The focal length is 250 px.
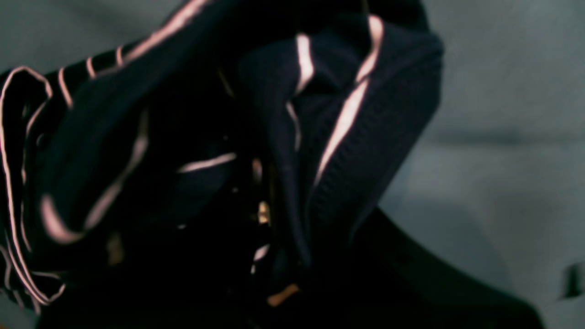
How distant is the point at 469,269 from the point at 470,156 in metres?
0.06

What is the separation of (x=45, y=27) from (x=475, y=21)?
24.9 cm

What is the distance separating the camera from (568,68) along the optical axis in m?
0.11

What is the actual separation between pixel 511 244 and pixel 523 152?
45 millimetres

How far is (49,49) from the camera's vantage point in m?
0.16

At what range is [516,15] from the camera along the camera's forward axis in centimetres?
10.7

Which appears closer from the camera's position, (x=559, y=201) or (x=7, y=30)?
(x=559, y=201)

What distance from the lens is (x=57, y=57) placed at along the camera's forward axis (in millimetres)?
159

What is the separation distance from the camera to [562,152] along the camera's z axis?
111 millimetres

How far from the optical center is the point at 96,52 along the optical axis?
0.503ft

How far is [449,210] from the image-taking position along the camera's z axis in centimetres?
12.4

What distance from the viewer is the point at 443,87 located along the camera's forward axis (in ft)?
0.39

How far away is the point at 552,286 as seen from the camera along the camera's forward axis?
11.9 cm

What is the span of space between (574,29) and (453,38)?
4.8 centimetres

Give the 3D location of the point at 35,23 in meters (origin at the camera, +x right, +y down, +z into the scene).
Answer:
(-0.170, -0.093, 0.161)

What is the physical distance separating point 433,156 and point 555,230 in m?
0.07

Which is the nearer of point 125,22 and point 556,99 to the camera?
point 556,99

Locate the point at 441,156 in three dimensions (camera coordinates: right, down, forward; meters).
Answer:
(0.072, -0.004, 0.121)

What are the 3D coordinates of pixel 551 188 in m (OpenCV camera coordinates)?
(0.119, 0.011, 0.114)

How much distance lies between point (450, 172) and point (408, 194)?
22mm

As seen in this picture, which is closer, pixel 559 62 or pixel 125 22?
pixel 559 62
